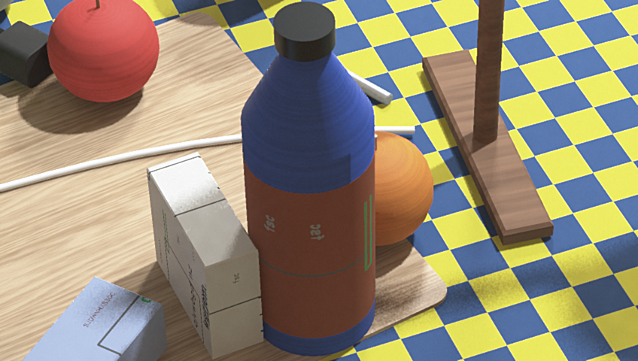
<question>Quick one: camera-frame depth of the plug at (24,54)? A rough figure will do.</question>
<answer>About 1.24 m.</answer>
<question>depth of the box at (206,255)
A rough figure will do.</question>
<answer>About 1.05 m.</answer>
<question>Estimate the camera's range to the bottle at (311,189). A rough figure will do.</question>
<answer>About 1.00 m.</answer>
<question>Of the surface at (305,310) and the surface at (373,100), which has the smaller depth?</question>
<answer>The surface at (305,310).</answer>
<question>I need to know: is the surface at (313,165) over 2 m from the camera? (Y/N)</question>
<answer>N.</answer>
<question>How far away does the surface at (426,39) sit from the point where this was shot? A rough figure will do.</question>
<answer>About 1.28 m.</answer>
